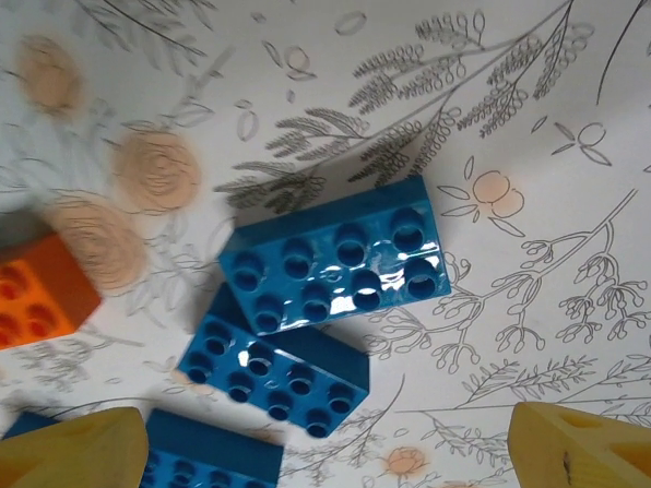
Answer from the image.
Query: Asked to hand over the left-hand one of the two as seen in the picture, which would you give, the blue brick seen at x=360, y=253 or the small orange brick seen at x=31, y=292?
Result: the small orange brick
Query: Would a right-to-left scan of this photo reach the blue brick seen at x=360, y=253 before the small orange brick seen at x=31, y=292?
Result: yes
